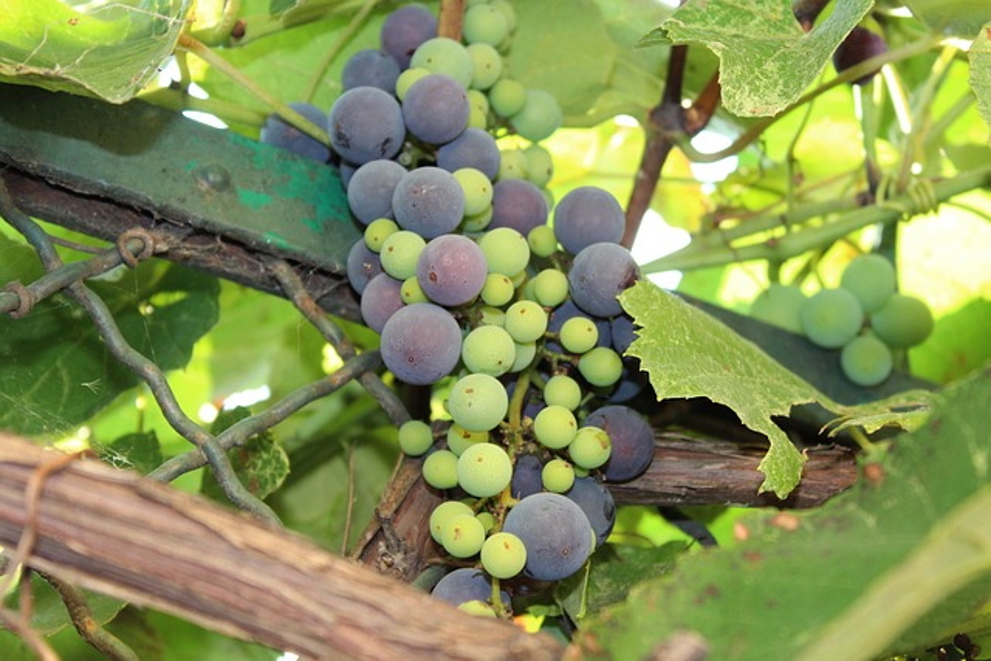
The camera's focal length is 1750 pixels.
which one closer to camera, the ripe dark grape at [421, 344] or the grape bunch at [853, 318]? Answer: The ripe dark grape.
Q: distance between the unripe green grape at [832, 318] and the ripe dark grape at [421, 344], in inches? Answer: 5 inches.
